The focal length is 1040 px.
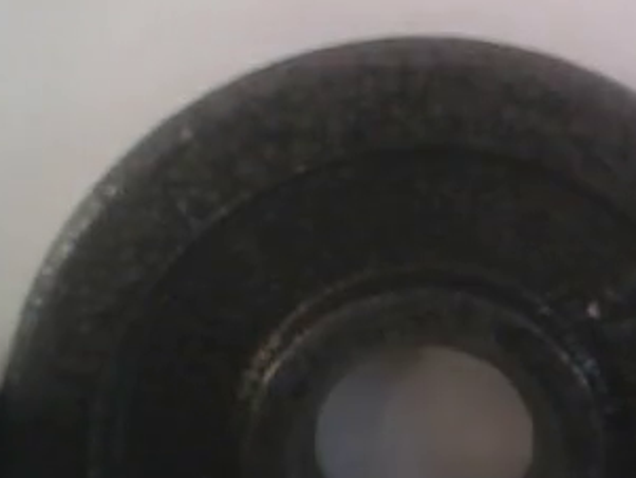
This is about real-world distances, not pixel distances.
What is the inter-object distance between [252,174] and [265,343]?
18mm

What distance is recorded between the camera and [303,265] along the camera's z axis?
0.357ft

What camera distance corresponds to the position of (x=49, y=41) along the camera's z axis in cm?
13.0

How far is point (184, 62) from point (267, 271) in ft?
0.107

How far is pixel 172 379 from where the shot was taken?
111 millimetres

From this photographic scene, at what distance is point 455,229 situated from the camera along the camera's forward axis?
0.351 ft

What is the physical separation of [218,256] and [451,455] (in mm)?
38

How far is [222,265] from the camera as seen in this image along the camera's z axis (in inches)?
4.30

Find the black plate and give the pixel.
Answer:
(417, 432)

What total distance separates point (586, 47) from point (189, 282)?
5.4cm

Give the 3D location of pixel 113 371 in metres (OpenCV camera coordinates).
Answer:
(-0.021, 0.014, 0.111)

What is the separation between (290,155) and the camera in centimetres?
10.8

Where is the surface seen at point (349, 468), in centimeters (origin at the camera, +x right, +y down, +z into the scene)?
(0.4, 2.7, 12.5)

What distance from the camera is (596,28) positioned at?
0.122 m

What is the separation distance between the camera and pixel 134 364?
0.111 metres
